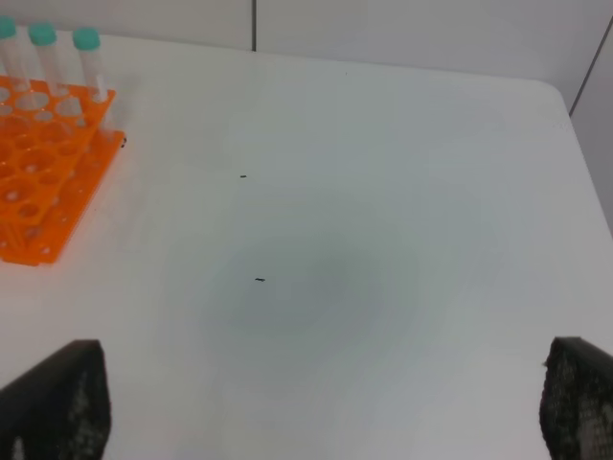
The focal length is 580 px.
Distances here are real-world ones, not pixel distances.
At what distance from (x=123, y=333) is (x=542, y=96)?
0.515 metres

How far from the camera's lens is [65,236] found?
47.7cm

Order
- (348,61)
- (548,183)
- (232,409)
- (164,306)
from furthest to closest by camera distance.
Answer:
(348,61), (548,183), (164,306), (232,409)

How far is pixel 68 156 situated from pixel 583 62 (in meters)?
0.558

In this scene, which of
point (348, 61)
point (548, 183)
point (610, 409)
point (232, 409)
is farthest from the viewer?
point (348, 61)

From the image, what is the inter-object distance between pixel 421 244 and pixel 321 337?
0.427ft

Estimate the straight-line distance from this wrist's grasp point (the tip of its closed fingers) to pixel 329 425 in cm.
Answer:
28.5

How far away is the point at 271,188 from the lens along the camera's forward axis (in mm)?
542

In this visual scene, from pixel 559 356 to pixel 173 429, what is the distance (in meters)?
0.319

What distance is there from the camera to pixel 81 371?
0.105 m

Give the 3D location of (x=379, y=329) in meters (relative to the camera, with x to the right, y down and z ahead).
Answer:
(0.058, 0.073, 0.440)

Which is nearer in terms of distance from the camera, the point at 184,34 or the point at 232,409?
the point at 232,409

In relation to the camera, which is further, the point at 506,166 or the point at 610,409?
the point at 506,166

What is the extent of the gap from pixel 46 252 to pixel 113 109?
211mm

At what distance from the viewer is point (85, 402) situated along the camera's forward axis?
0.352ft

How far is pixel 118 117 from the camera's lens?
61.1 centimetres

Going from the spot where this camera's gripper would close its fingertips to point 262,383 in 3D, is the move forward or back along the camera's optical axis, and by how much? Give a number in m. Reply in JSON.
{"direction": "forward", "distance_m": 0.287}

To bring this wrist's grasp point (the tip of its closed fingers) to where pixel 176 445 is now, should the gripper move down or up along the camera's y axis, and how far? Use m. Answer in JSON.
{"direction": "down", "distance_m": 0.106}

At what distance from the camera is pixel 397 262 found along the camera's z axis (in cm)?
48.6

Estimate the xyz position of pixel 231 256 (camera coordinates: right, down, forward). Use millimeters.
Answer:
(-61, 19, 485)

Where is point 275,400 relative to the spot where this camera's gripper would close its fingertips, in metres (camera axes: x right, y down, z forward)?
(-0.025, 0.084, 0.279)

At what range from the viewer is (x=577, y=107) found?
0.705 m

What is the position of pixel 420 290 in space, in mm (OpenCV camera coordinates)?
(94, 46, 466)

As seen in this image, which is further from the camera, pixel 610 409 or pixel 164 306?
pixel 164 306

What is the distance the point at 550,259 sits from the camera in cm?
49.2

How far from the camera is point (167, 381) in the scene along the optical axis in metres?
0.406

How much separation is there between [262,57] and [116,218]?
11.59 inches
